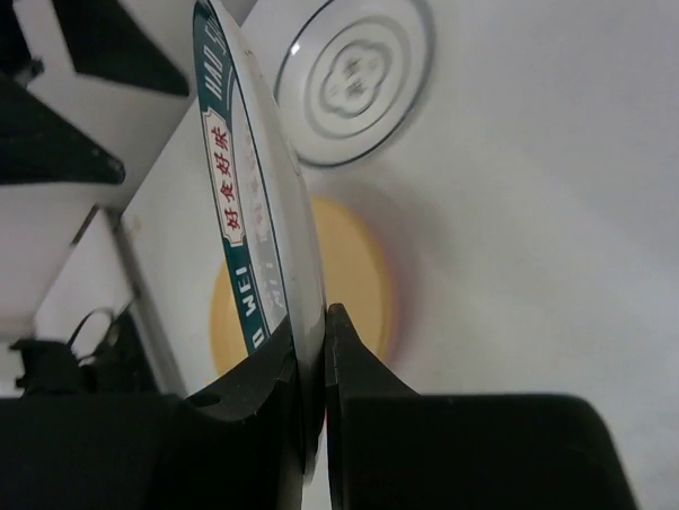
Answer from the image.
Check whether the spot at pixel (182,19) lies at a greater depth than the spot at pixel (476,243). Answer: yes
Where along the depth axis is the spot at pixel (426,11), counting from the camera? Answer in cm. Tell me briefly. Answer: 39 cm from the camera.
Roughly how far is the spot at pixel (55,173) from the spot at pixel (582,31) in the actual scene? Answer in cm. Answer in a sentence. Answer: It comes to 34 cm.
Find the real distance, not the image one, between the spot at pixel (426,11) and the spot at pixel (476,243). Answer in cm. Tell me briefly. Answer: About 21 cm.
Tell me the distance from the camera to the spot at pixel (484,324). Answer in cm. Answer in a sentence. Answer: It's 32 cm away.
I'm trying to tell which is farther from the camera, the spot at pixel (55,173) or the spot at pixel (582,31). Answer in a sentence. Answer: The spot at pixel (582,31) is farther.
